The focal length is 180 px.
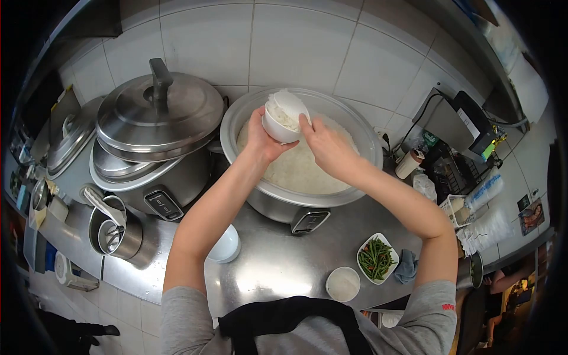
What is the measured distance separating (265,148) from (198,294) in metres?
0.255

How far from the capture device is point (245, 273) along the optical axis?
0.480m

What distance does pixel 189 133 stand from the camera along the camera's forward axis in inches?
15.32

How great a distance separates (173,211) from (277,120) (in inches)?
14.50

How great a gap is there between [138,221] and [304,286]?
22.62 inches

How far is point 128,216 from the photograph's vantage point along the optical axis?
0.409 meters

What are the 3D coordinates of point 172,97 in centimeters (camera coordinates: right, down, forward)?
(-29.4, -22.7, 37.0)

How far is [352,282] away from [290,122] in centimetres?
44.1

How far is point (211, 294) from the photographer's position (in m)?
0.427

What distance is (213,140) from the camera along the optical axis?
1.434 ft

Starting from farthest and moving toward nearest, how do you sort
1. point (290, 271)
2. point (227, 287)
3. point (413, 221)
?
point (290, 271) → point (227, 287) → point (413, 221)

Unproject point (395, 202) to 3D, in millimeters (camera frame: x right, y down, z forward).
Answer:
(171, 28, 244)

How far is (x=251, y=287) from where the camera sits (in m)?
0.458

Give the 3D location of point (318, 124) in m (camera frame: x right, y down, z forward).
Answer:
(0.060, -0.105, 0.305)

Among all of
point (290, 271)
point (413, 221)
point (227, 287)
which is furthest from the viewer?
point (290, 271)

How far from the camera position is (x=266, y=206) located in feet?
1.801

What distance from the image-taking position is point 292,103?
343 mm

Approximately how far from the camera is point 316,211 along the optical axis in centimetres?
38.9

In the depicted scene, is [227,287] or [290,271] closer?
[227,287]

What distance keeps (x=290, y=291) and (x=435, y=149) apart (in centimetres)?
90.6

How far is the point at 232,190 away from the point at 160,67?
0.384m

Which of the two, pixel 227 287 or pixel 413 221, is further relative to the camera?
pixel 227 287
